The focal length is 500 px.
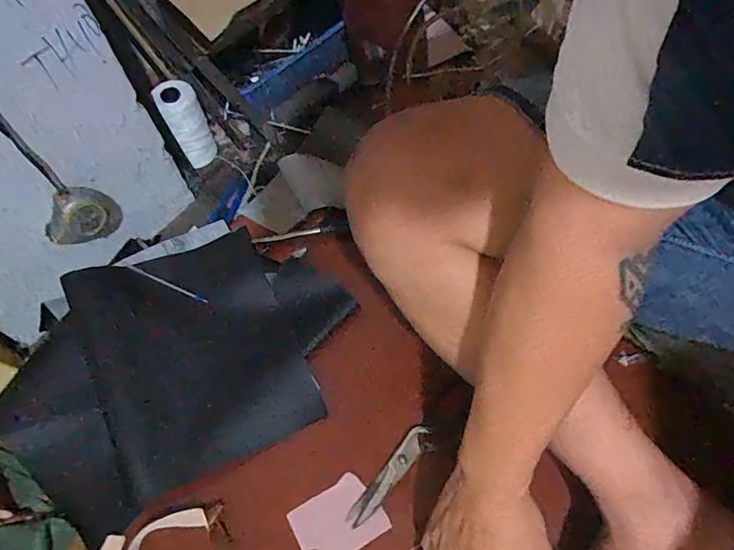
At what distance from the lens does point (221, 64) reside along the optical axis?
830mm

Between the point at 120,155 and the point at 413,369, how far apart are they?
465mm

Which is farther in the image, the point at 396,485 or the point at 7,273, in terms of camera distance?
the point at 7,273

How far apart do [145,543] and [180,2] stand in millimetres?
759

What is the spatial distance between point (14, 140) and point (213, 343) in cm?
32.1

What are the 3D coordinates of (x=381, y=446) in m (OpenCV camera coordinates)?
(0.016, 0.195, 0.561)

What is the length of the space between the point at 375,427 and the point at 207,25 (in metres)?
0.714

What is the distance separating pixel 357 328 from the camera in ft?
2.069

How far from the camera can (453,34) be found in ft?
2.817

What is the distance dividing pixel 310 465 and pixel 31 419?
1.136ft

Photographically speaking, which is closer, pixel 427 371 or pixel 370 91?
pixel 427 371

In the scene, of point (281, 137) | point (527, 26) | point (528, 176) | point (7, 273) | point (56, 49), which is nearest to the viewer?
point (528, 176)

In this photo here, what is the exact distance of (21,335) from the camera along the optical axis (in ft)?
2.095

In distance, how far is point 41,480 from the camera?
55.0cm

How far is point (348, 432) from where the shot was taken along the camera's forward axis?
1.892 ft

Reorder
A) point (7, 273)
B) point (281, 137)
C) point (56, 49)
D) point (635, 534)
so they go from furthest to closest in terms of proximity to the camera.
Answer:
point (281, 137), point (7, 273), point (56, 49), point (635, 534)

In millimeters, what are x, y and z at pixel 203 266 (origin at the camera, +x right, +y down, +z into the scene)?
(-226, -12, 677)

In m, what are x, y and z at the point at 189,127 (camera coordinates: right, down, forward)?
(-0.269, -0.224, 0.743)

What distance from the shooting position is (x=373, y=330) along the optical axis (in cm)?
62.3

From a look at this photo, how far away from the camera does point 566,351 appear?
319 mm

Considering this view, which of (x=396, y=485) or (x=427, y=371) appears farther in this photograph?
(x=427, y=371)

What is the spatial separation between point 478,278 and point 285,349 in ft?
1.066

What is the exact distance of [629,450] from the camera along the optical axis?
0.439 meters
